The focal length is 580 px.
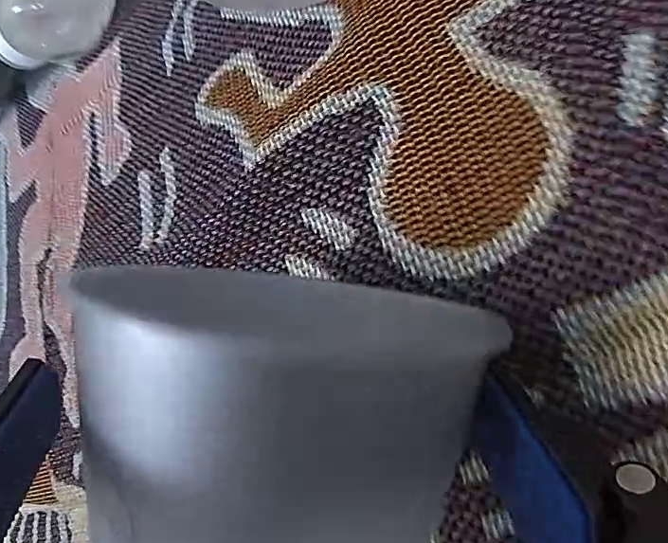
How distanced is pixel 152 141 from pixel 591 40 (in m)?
0.18

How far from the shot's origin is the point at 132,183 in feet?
0.81

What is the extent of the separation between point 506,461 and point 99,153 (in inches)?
9.69

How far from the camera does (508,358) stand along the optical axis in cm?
12.8

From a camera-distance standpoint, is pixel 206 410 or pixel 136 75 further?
pixel 136 75

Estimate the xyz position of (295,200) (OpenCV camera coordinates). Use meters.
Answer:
(-0.012, -0.022, 0.178)

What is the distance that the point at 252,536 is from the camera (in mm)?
85

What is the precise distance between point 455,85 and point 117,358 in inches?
4.36

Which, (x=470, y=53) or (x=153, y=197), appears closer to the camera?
(x=470, y=53)

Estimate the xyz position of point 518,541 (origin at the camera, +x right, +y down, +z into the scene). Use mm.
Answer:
(43, 62, 119)

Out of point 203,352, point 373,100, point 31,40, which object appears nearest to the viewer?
point 203,352

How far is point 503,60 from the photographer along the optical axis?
0.452 ft

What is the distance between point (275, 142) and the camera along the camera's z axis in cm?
18.3

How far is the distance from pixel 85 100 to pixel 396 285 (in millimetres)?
232

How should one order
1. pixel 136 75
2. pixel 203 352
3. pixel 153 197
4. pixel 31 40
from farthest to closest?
pixel 31 40 → pixel 136 75 → pixel 153 197 → pixel 203 352

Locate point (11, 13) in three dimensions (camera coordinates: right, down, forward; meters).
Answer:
(-0.184, -0.147, 0.274)

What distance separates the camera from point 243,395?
79 mm

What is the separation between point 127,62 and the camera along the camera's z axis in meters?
0.27

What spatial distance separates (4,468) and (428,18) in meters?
0.15

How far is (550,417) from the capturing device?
0.10 meters

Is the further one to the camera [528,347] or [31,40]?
[31,40]

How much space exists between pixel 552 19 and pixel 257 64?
0.11 meters

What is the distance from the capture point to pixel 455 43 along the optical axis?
148 mm
